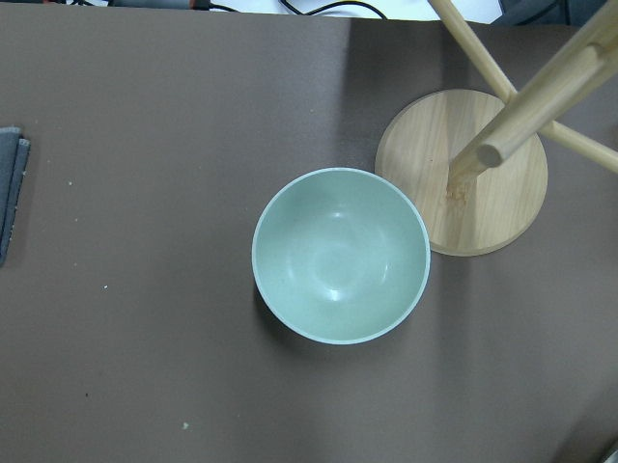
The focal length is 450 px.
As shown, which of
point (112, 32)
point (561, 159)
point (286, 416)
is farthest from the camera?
point (112, 32)

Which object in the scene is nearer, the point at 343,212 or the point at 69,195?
the point at 343,212

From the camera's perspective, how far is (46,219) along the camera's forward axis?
0.403 metres

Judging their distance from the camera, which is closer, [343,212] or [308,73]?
[343,212]

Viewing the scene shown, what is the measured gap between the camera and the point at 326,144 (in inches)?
15.97

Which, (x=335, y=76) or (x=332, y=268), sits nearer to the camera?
(x=332, y=268)

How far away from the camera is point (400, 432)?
0.368 metres

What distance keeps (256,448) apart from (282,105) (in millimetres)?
299

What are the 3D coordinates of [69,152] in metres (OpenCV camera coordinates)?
(-0.222, -0.071, 0.411)

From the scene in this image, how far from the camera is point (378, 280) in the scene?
1.216 ft

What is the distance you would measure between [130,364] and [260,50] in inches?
12.04

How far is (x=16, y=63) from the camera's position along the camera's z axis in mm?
426

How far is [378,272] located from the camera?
14.67 inches

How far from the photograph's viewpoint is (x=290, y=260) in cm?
37.2

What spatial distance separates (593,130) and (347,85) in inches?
8.88

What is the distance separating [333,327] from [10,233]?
11.87 inches

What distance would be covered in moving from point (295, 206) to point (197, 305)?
0.124 m

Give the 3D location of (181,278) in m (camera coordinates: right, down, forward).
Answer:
(-0.113, 0.042, 0.392)

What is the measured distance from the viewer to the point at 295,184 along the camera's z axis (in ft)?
1.134

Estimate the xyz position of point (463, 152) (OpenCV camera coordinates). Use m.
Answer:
(0.119, -0.060, 0.345)

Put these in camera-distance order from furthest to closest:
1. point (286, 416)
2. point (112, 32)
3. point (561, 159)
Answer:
point (112, 32), point (561, 159), point (286, 416)

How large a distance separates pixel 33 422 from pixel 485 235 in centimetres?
41.6

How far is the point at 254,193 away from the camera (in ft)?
1.316
